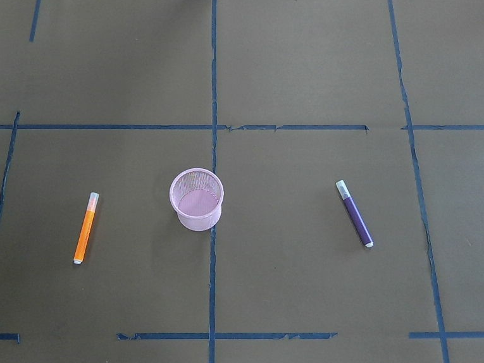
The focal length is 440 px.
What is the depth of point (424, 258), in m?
0.805
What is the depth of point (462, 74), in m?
0.943
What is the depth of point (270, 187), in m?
0.853
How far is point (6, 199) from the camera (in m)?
0.835
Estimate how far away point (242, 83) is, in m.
0.936
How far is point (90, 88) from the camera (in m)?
0.929
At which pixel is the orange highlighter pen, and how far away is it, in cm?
(83, 239), 80.4 cm
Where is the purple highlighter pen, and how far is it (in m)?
(353, 213), 0.827 m
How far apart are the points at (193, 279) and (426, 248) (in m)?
0.433
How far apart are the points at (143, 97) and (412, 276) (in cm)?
62.5
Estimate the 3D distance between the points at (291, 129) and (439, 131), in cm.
29.9
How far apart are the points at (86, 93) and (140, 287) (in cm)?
42.1
